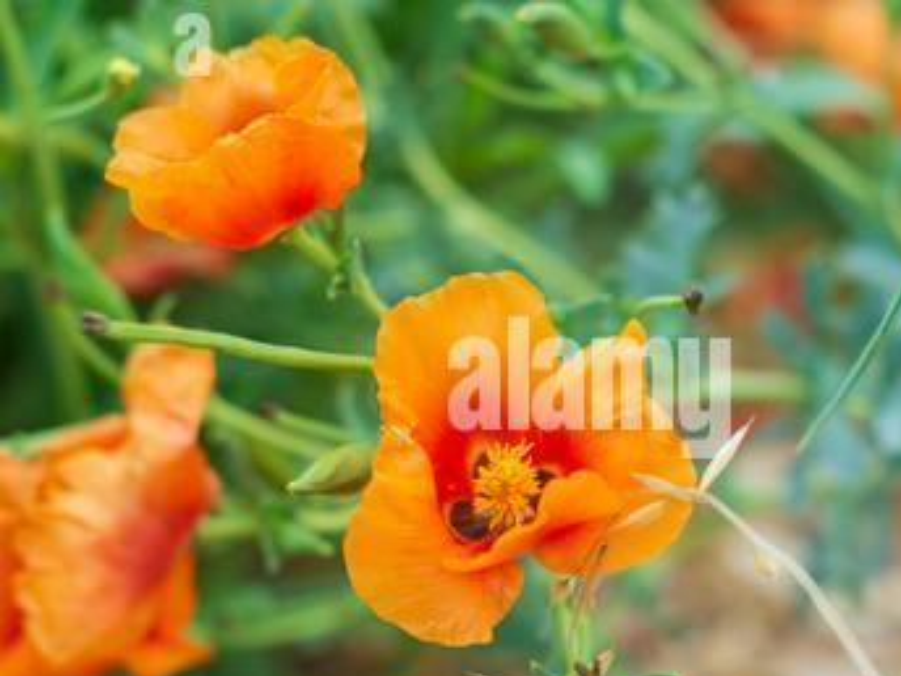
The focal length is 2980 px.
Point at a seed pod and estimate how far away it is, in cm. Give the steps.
Position in the image: (336, 472)
Opposite edges: (289, 491), (373, 451)
Size in the image = √((373 - 289)² + (491 - 451)²) = 93 px
True size ≈ 1.2 cm
Depth = focal length × true size / size in the image = 2980 × 1.2 / 93 = 38.5 cm
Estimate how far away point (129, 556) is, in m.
0.452
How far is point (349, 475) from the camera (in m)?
0.399
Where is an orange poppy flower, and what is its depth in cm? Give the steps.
Position in the image: (504, 462)
Opposite edges: (402, 627), (632, 323)
Size in the image = √((632 - 402)² + (627 - 323)²) = 381 px
True size ≈ 4.9 cm
Depth = focal length × true size / size in the image = 2980 × 4.9 / 381 = 38.3 cm
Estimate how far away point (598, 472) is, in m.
0.387
